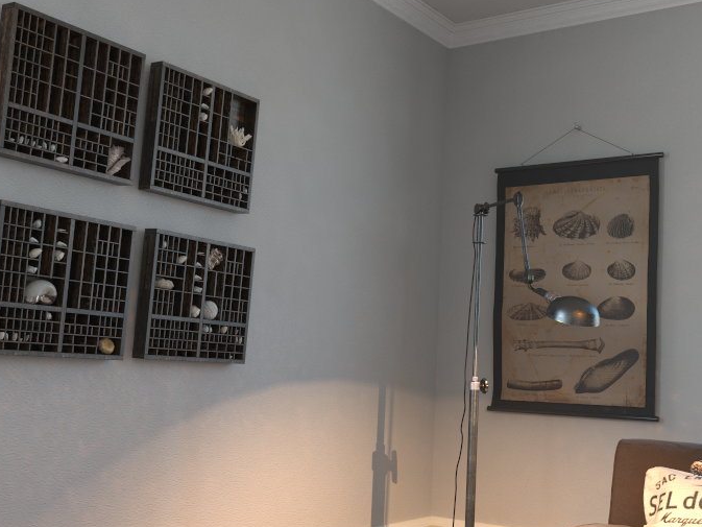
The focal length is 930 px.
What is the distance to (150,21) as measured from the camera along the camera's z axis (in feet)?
10.0

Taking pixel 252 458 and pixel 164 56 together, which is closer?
pixel 164 56

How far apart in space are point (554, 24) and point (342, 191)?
1334 mm

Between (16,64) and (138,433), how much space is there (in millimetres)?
1174

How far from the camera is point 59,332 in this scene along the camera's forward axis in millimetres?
2653

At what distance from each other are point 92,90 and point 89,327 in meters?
0.70

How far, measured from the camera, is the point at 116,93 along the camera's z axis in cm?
284

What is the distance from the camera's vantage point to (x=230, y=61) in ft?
11.0

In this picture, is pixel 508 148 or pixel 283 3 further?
pixel 508 148

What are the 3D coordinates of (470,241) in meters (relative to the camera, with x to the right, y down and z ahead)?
(0.58, -0.10, 4.45)

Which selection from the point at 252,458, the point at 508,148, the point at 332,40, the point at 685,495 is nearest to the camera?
the point at 685,495

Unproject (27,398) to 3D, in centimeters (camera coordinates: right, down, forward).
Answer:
(-92, 38, 263)

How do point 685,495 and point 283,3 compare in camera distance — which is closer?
point 685,495

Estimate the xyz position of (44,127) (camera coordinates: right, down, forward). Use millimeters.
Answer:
(-862, -380, 2638)

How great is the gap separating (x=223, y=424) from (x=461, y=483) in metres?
1.50

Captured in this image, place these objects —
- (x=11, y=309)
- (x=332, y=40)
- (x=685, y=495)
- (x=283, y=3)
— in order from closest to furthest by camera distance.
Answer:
(x=11, y=309), (x=685, y=495), (x=283, y=3), (x=332, y=40)

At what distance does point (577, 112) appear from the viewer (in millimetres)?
4205

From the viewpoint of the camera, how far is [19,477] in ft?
8.52

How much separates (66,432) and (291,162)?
1400mm

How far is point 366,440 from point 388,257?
0.82 metres

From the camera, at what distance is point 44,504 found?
2.66 m

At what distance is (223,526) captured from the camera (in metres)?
3.25

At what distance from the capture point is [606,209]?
403 cm
